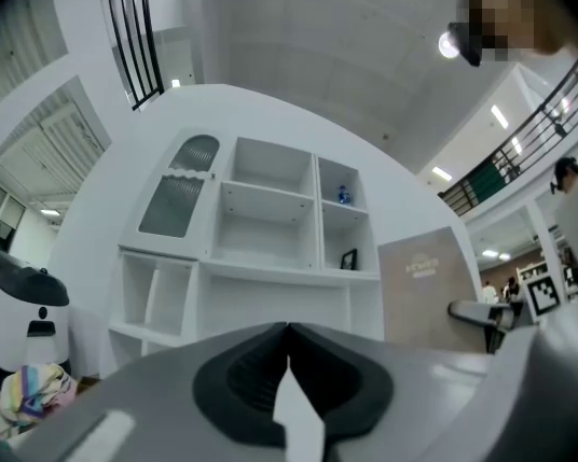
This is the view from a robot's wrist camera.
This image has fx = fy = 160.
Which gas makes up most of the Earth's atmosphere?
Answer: Nitrogen makes up most of the Earth's atmosphere.
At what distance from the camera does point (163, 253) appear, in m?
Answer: 0.430 m from the camera.
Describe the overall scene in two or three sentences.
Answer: A wide, distorted view looks up at a white cabinet with open compartments and an arched door with ribbed panels. Around it is a bright indoor space with a high ceiling, upper-level railings and ceiling lights. Part of a robot-like machine and a colourful striped cloth are on the left, and people are partly visible on the right.
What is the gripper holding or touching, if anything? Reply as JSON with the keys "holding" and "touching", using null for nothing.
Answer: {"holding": null, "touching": null}
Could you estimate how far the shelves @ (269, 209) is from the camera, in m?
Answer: 0.783 m.
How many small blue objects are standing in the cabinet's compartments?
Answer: There is one small blue object in the cabinet.
